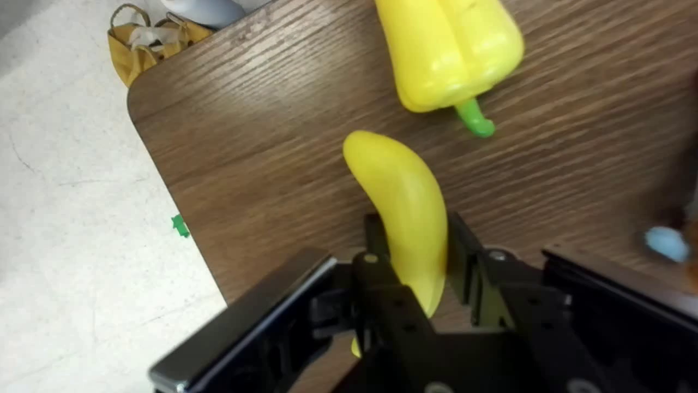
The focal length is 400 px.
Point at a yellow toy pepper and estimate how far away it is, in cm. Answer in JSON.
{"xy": [454, 39], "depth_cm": 14.0}
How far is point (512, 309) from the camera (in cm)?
9.5
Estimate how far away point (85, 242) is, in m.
1.06
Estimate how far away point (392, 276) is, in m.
0.12
